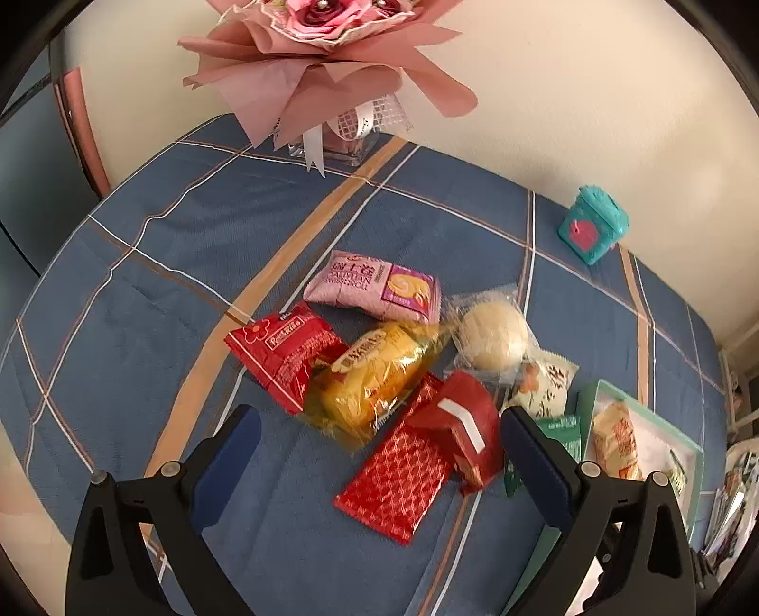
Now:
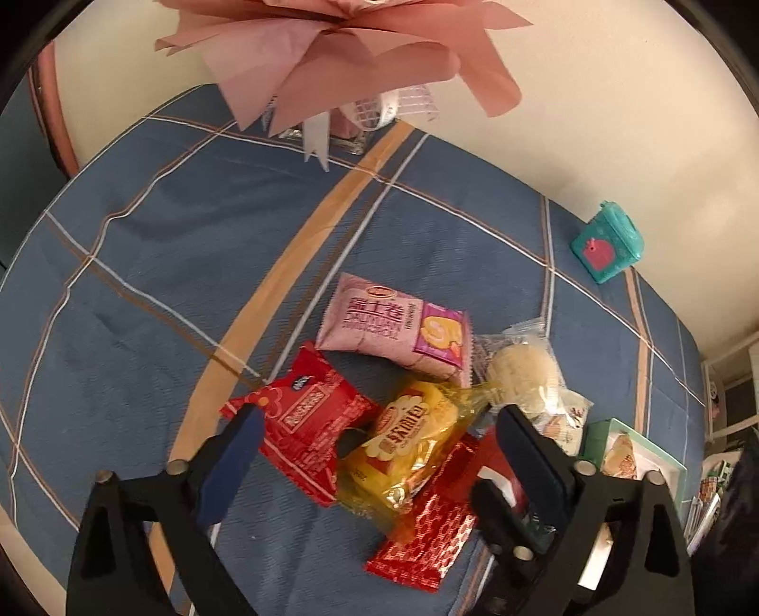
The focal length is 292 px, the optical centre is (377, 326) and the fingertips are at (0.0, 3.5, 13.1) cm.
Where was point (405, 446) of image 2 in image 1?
[361, 361]
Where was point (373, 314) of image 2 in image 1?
[349, 272]
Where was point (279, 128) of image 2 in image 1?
[281, 144]
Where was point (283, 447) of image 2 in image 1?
[265, 364]
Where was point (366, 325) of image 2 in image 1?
[343, 280]
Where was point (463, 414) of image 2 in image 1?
[423, 347]
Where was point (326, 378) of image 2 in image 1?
[305, 314]
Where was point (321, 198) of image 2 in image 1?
[321, 199]
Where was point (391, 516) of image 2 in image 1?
[353, 436]
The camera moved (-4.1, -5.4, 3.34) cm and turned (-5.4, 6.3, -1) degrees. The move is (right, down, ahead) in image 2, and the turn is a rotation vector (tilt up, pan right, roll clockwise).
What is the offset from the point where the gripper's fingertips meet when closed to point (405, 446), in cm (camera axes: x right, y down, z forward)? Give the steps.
Match in image 1: (361, 361)
Lens distortion: too large to triangulate
Depth by eye: about 13.7 cm
Right of the camera: about 1.4 cm
Down from the camera: about 6.1 cm
Offset = (right, down, depth) - fingertips = (1.4, 6.1, 13.7) - (0.0, 3.5, 13.1) = (1.4, 2.6, 0.6) cm
Would closing now pinch that exact spot? no
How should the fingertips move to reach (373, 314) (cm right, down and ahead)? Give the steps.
Match in image 1: (349, 272)
Lens distortion: small
Corrected for the turn = (349, 272) rotated by (5.4, -6.3, 1) degrees = (316, 241)
Shift in y = 241 - 314 = -73 px
Pixels from centre = 241 - 326 = -85 px
Depth = (focal length * move down - pixels from centre * move ahead) / shift = (292 * (-5.4) - (-85) * 3.34) / (-73) = (-1576.8 - (-283.9)) / (-73) = -1292.9 / (-73) = 17.7 cm
Right of the camera = (x - centre x) * depth / focal length = (373 - 377) * 17.7 / 292 = -0.2 cm
Down from the camera = (y - centre y) * depth / focal length = (314 - 326) * 17.7 / 292 = -0.7 cm
Offset = (right, down, depth) - fingertips = (-0.2, -0.7, 17.7) - (0.0, 3.5, 13.1) = (-0.2, -4.2, 4.6) cm
Would closing now pinch that exact spot? no
